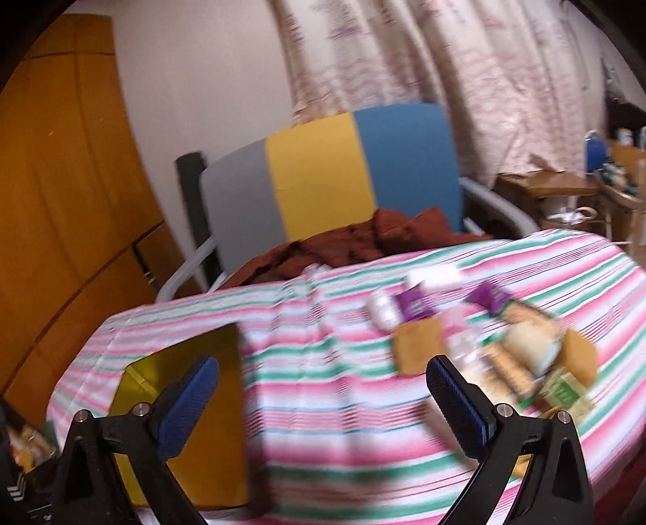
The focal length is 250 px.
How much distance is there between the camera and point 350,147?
853 mm

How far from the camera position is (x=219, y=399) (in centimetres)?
31.3

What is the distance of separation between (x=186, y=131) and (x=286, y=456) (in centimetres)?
151.1

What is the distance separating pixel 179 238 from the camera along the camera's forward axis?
145.2 centimetres

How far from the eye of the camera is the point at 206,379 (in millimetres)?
91

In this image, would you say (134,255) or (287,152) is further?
(134,255)

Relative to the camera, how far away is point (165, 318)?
572 mm

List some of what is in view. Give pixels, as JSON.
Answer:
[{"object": "tin", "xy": [186, 362]}]

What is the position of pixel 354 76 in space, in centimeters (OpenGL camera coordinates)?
(14.6, 91.9, -81.8)

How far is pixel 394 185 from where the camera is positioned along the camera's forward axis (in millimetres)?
875

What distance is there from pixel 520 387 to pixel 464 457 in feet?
0.32

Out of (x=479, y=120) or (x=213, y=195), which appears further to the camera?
(x=213, y=195)

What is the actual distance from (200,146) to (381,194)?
1.00 metres

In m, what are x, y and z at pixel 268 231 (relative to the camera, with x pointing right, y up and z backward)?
(-0.226, 0.221, -1.033)

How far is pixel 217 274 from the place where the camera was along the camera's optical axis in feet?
4.16

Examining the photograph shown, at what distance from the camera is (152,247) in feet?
4.01

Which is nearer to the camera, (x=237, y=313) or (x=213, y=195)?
(x=237, y=313)

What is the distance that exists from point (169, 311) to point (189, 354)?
0.955 ft
